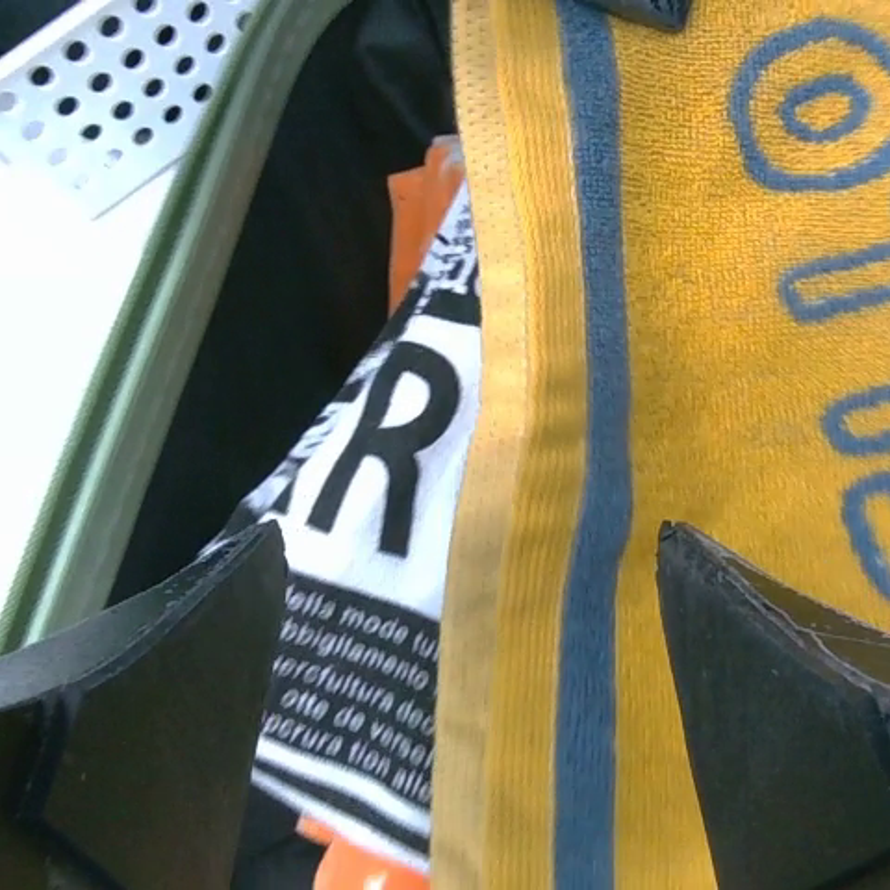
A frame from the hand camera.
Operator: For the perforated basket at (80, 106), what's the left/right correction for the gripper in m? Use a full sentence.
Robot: Lining my fingers up with the perforated basket at (80, 106) takes a sideways move of 0.145 metres left.
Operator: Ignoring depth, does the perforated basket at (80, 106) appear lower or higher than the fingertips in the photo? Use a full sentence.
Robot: In the photo, the perforated basket at (80, 106) appears higher than the fingertips.
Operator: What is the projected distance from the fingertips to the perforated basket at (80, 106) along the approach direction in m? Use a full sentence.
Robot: The remaining forward travel before the fingers are even with the perforated basket at (80, 106) is 0.202 metres.
